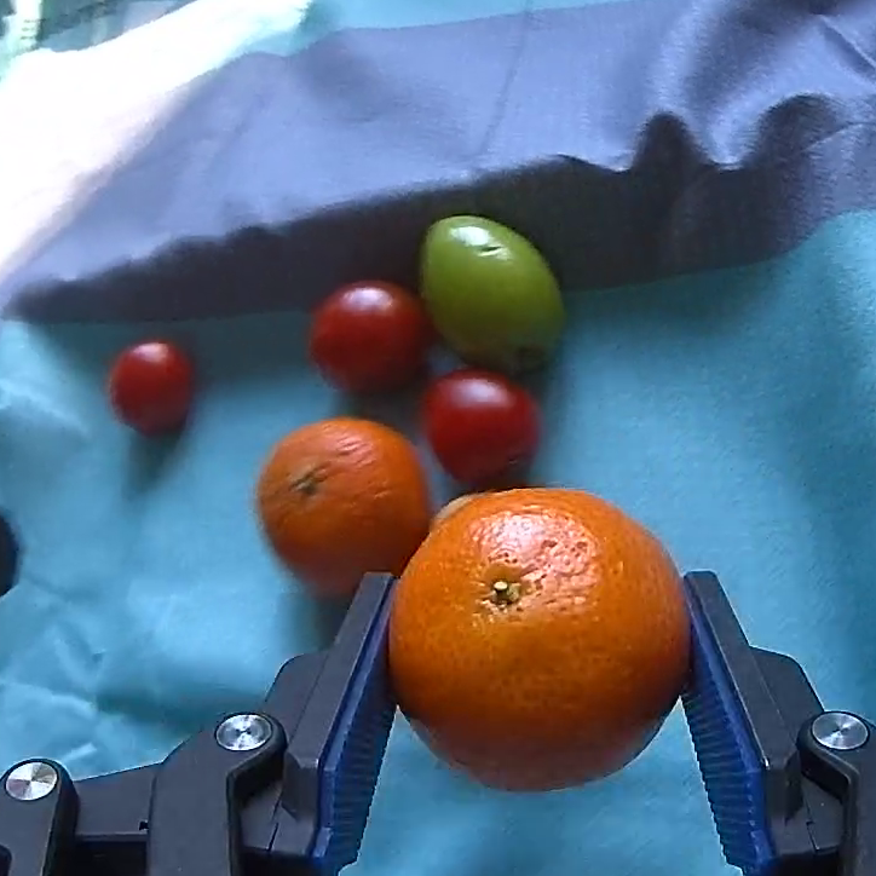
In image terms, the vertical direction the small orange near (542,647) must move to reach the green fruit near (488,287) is up.
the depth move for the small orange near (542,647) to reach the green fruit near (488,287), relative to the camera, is farther
